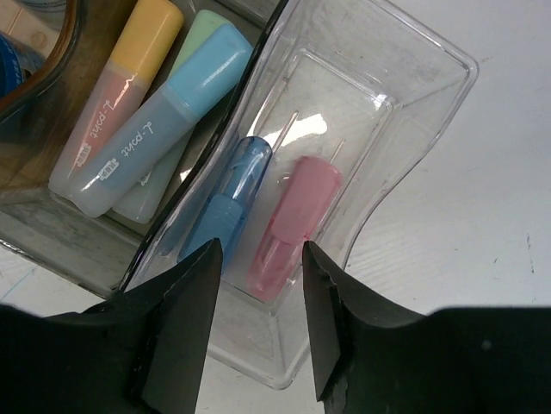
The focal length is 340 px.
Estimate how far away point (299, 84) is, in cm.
19.4
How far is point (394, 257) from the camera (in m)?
0.208
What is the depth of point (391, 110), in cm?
19.8
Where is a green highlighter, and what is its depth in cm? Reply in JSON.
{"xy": [139, 204], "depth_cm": 18.0}
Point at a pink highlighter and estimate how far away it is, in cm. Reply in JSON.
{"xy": [314, 183], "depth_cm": 19.0}
